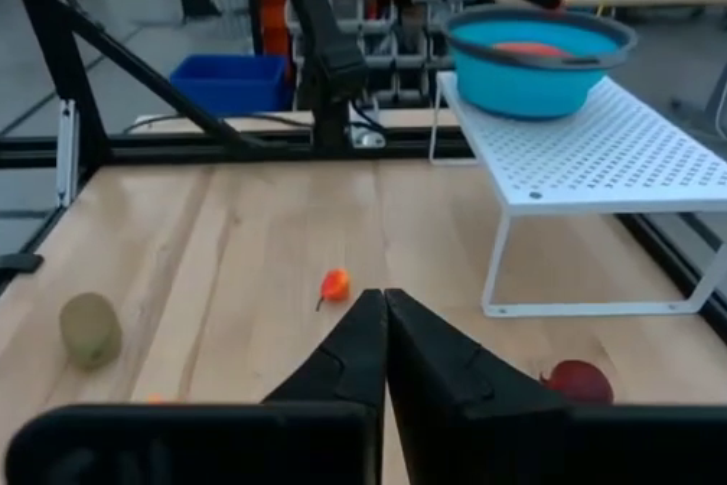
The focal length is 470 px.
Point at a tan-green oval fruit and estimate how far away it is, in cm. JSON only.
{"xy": [91, 328], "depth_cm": 40.6}
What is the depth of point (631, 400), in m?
0.384
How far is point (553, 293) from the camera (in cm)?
48.4
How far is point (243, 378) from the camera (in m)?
0.408
